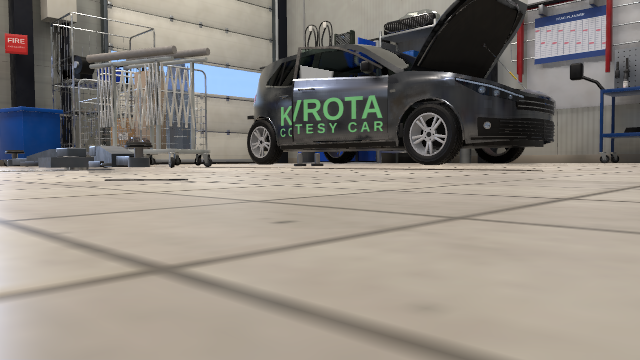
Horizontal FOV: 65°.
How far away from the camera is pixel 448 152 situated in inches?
188.86

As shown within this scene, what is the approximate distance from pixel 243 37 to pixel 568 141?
20.182 ft

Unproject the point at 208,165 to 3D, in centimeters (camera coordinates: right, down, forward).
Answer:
(-102.9, -13.4, 462.5)

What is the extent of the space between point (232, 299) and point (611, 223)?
1.199 feet

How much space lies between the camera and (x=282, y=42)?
404.45 inches

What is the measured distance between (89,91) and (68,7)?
1241mm

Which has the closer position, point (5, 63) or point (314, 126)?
point (314, 126)

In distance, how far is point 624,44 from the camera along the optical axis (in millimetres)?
6152

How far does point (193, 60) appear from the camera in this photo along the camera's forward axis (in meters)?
4.637

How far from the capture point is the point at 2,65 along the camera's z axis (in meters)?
6.931

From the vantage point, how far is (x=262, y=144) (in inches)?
266.33

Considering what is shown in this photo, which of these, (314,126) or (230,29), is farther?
(230,29)

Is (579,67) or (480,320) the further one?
(579,67)

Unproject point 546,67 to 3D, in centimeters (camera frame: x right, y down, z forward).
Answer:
(307.5, -152.7, 680.4)

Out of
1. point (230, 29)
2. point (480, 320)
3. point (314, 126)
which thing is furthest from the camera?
point (230, 29)

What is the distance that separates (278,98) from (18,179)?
4978mm

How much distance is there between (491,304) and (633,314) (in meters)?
0.048

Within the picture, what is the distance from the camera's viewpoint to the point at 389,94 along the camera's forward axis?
5235mm

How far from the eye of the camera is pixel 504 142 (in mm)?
4876

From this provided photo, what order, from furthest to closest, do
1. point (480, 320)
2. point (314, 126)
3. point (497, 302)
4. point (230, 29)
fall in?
1. point (230, 29)
2. point (314, 126)
3. point (497, 302)
4. point (480, 320)

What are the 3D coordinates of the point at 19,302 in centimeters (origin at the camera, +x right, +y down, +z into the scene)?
(-11.9, 4.9, 19.9)

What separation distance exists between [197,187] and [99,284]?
0.846m

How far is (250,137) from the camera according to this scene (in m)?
6.908
